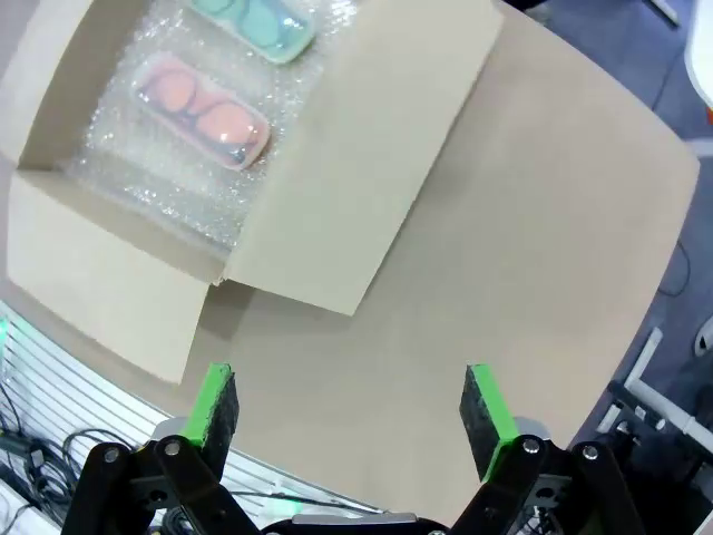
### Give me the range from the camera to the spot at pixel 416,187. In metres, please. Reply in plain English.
From where the picture was taken, the spot at pixel 416,187 is about 0.348 metres away.

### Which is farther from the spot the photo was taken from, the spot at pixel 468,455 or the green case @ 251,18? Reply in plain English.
Between the spot at pixel 468,455 and the green case @ 251,18, the object deeper in the scene is the spot at pixel 468,455.

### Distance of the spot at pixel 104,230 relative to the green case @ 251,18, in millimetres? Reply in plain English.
The 3D distance between the green case @ 251,18 and the spot at pixel 104,230 comes to 242 millimetres.

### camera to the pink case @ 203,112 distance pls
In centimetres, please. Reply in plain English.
The pink case @ 203,112 appears at a camera distance of 36.2 centimetres.

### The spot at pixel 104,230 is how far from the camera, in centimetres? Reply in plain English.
The camera is separated from the spot at pixel 104,230 by 28.8 centimetres.

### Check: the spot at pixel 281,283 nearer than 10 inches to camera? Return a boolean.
false

